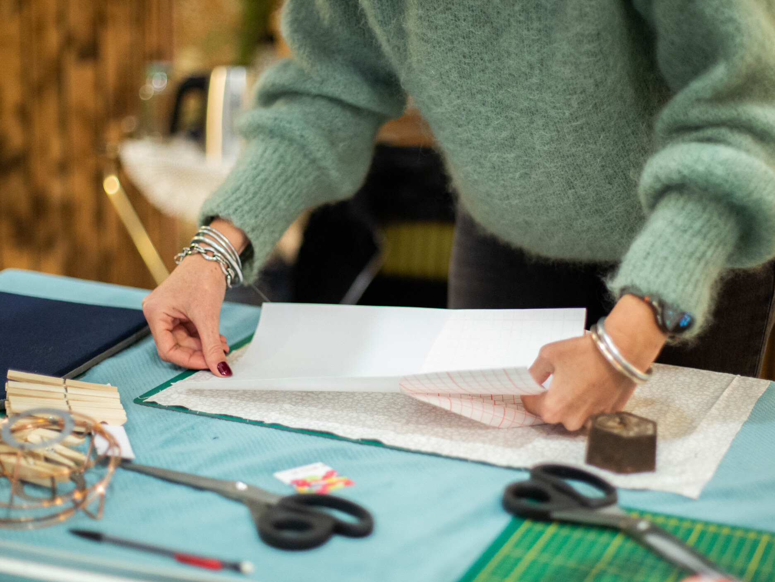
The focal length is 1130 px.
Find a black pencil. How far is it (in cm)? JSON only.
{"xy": [165, 551], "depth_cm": 83.4}
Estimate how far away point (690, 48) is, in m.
1.074
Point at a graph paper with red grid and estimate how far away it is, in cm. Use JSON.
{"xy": [478, 393], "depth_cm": 105.1}
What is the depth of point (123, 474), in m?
0.952
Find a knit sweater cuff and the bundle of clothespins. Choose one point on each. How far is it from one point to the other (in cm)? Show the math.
Knit sweater cuff: at (681, 254), depth ≈ 102.3 cm
Bundle of clothespins: at (6, 455), depth ≈ 93.0 cm
Gap across the image ≈ 60.2 cm
Depth gap = 102.3 - 93.0 = 9.3 cm
Distance = √(gap across the image² + depth gap²) = √(60.2² + 9.3²) = 60.9 cm
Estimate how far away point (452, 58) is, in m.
1.196
